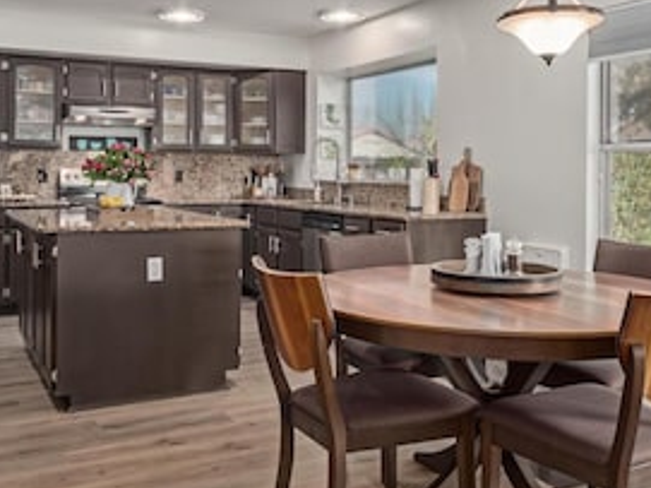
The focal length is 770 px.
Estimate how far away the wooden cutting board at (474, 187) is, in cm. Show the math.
Opposite edges: (474, 162), (475, 212)
True size ~ 31.7 cm
Size in pixels = sqrt((475 - 474)**2 + (212 - 162)**2) = 50 px
Depth = focal length * true size / size in pixels = 770 * 31.7 / 50 = 488.2 cm
